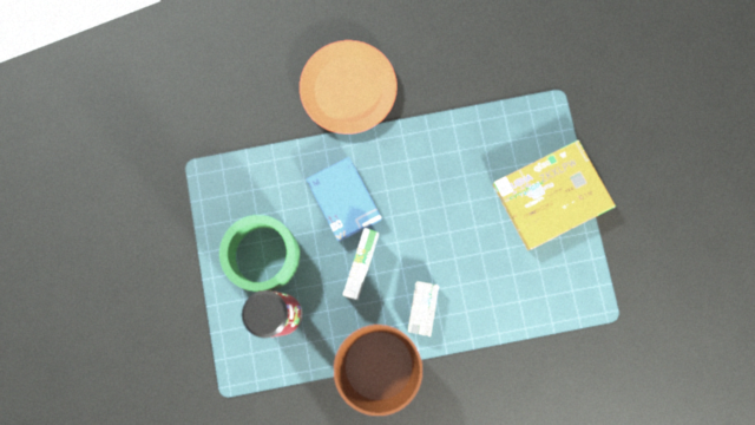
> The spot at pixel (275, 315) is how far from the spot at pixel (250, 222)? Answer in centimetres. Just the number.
15.4
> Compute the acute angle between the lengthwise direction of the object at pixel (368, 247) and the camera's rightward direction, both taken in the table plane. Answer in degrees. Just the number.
73
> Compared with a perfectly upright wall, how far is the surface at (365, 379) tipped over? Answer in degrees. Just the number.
90
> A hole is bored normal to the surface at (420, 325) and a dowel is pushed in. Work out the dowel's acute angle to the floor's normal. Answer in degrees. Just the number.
0
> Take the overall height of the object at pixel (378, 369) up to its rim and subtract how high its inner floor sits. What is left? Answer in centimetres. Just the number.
6.6
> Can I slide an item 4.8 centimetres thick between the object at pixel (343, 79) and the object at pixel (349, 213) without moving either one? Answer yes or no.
no
